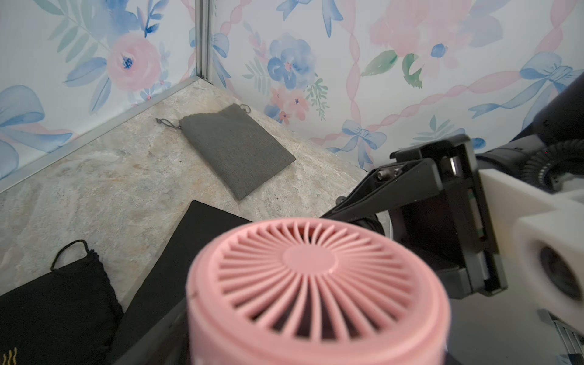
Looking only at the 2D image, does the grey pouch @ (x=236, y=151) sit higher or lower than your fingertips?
In the 2D image, the grey pouch @ (x=236, y=151) appears higher than the fingertips.
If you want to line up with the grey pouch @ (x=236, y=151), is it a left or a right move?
Left, I think.
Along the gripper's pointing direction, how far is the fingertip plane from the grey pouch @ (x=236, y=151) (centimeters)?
42.4 centimeters along the approach axis.
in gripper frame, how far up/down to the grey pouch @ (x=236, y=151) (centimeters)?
The gripper should go 6.9 centimeters down.
